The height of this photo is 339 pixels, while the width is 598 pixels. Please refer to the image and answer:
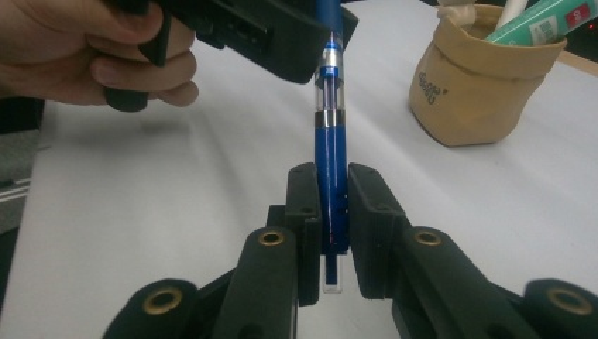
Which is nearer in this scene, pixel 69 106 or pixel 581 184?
pixel 581 184

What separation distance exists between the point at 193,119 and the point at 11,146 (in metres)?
1.217

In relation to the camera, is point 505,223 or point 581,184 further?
point 581,184

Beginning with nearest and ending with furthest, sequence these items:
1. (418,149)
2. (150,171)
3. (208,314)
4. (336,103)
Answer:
(208,314), (336,103), (150,171), (418,149)

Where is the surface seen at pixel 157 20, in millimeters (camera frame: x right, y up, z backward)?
(-59, 61, -126)

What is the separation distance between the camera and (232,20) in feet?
0.371

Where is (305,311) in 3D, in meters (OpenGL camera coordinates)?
(0.003, -0.065, -0.139)

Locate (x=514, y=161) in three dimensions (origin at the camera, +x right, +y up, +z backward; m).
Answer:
(0.155, 0.005, -0.219)

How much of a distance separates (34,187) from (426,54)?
0.276 m

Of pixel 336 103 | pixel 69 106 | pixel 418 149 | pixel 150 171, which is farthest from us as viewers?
pixel 69 106

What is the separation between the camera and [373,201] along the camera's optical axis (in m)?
0.076

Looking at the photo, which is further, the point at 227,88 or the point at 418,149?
the point at 227,88

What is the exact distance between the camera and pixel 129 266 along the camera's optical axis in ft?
0.496

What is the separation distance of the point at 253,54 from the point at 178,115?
0.484 feet

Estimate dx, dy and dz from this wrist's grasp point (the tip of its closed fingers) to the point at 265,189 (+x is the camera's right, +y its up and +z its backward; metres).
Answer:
(-0.030, -0.006, -0.079)

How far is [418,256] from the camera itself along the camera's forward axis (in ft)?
0.203

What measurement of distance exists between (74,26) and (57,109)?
0.468 feet

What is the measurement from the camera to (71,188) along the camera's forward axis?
18.5 centimetres

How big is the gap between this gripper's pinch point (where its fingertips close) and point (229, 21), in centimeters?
7.1

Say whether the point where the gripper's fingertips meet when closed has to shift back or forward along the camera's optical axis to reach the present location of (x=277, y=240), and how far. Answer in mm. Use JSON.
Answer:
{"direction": "back", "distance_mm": 45}

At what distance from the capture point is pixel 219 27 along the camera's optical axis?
4.58 inches

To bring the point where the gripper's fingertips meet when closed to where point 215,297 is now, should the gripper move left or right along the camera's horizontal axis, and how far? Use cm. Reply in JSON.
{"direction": "left", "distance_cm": 2.6}

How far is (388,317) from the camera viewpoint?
138 mm

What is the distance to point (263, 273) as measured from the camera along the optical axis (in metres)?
0.057

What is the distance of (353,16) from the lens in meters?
0.148

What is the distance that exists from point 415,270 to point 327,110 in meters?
0.056

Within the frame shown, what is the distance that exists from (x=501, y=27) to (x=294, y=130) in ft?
0.496
